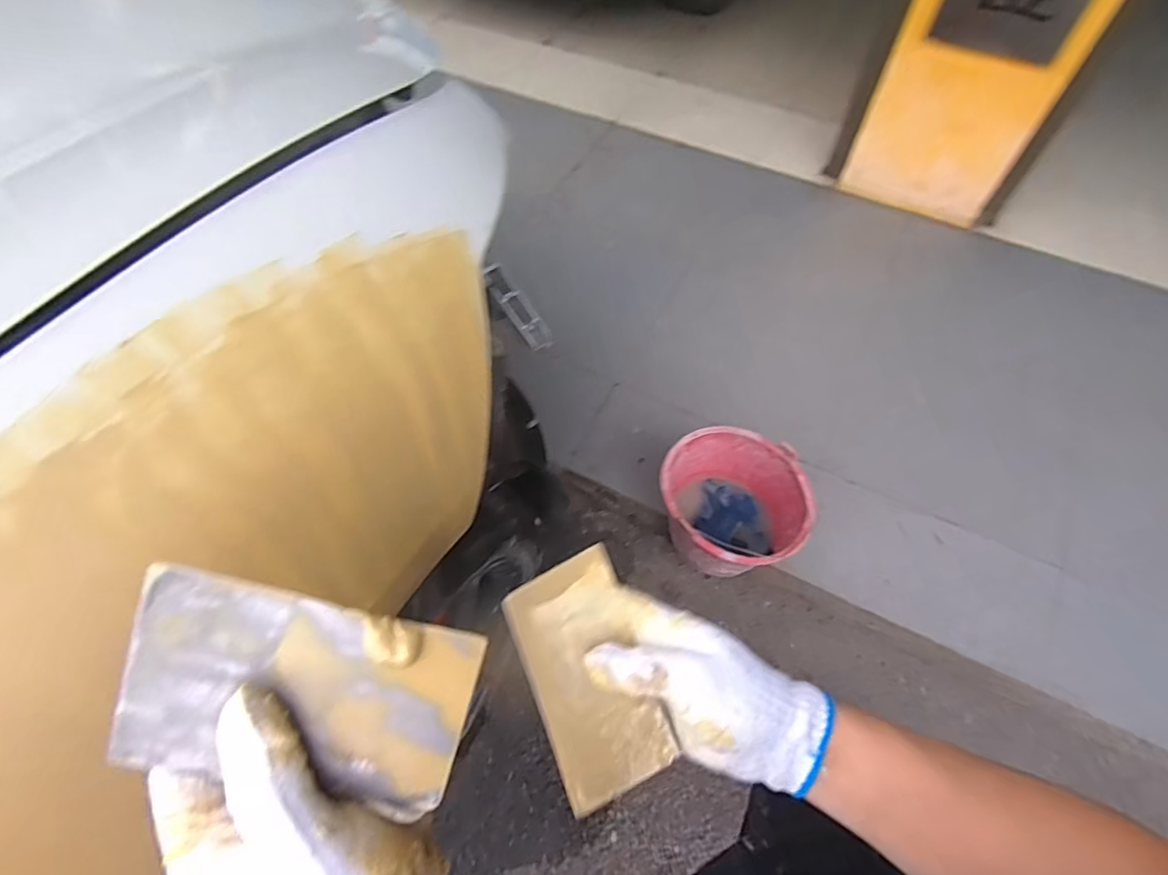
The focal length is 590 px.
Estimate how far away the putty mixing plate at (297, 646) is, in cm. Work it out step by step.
Opposite edges: (125, 659), (462, 736)
Physical size ~ 14.5 cm
Apparent size = sqrt((462 - 125)**2 + (736 - 659)**2) = 346 px
Depth = focal length * physical size / apparent size = 590 * 14.5 / 346 = 24.7 cm
